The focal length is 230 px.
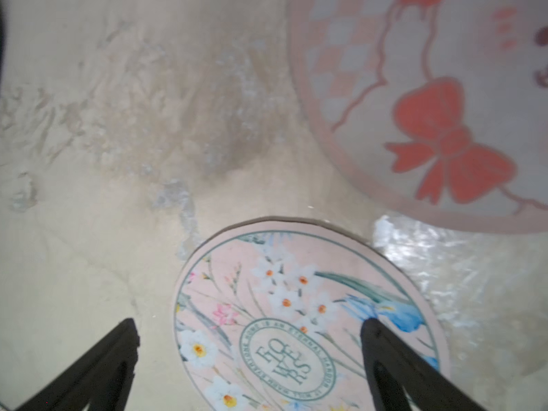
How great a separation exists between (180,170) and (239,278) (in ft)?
0.251

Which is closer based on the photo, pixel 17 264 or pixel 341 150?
pixel 341 150

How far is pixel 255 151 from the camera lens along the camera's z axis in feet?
0.427

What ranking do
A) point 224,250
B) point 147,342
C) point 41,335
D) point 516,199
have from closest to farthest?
point 516,199 → point 224,250 → point 147,342 → point 41,335

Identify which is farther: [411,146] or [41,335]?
[41,335]

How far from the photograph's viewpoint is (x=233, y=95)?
0.409 feet

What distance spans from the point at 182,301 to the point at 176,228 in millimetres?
55

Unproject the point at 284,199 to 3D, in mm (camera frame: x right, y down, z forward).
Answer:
(5, -3, 134)

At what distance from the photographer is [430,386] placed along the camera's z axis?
0.067m

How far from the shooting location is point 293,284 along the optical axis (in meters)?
0.146

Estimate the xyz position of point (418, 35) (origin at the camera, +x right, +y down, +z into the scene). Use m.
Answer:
(0.061, -0.068, 0.105)

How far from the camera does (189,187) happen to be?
0.143 metres

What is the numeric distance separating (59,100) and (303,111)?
17.0cm

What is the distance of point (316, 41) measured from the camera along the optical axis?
4.41 inches

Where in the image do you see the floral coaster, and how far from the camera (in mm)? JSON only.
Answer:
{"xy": [298, 320], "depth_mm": 152}

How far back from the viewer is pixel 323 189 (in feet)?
0.421

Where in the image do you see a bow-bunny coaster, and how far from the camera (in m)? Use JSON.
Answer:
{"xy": [441, 106], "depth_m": 0.110}

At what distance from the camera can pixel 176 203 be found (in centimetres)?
14.9

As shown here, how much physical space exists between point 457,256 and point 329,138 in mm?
83
